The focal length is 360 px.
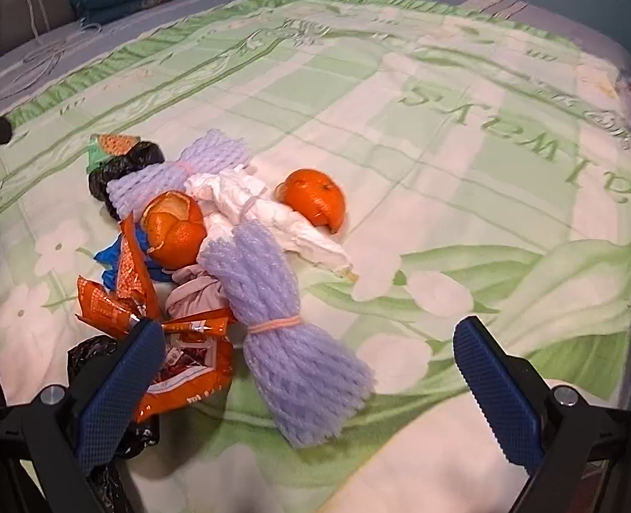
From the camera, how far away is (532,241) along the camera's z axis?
0.275 meters

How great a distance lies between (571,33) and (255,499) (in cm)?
135.7

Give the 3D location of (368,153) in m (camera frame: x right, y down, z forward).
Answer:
(0.057, -0.109, 0.370)

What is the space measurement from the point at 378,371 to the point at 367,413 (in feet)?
0.093

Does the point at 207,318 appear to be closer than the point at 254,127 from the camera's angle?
Yes

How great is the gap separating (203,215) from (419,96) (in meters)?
0.340

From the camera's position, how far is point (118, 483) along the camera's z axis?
16.0 centimetres

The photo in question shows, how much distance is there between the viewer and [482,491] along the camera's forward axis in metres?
0.160

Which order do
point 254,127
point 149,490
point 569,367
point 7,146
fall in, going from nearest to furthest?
point 149,490 → point 569,367 → point 254,127 → point 7,146

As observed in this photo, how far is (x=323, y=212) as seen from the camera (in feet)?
0.931

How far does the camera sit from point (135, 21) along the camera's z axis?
971 mm

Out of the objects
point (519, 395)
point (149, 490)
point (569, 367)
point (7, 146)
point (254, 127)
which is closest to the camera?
point (519, 395)

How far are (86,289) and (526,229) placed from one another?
0.351 metres

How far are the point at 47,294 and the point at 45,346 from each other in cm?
5.6

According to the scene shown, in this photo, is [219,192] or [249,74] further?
[249,74]

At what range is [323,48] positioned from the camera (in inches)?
22.24

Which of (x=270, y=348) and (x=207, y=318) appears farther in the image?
(x=207, y=318)

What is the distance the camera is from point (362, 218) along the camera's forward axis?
311mm

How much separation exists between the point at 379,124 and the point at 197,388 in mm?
348

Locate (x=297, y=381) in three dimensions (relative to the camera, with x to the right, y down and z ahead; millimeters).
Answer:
(-9, 64, 176)

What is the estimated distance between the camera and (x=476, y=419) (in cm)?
19.0

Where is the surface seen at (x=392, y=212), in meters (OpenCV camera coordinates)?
(0.068, -0.038, 0.312)

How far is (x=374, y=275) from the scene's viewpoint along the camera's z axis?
0.883 feet
